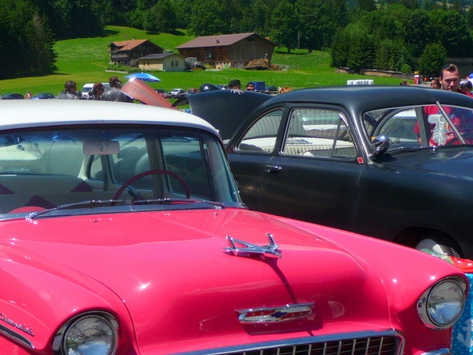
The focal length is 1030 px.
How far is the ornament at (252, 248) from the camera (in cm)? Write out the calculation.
Opposite edges: (224, 248), (281, 251)
Real size ≈ 20.3 cm
Size in pixels = √((281 − 224)² + (251 − 248)²) = 57 px
Distance = focal length × real size ÷ size in pixels = 1030 × 20.3 ÷ 57 = 366.8 cm
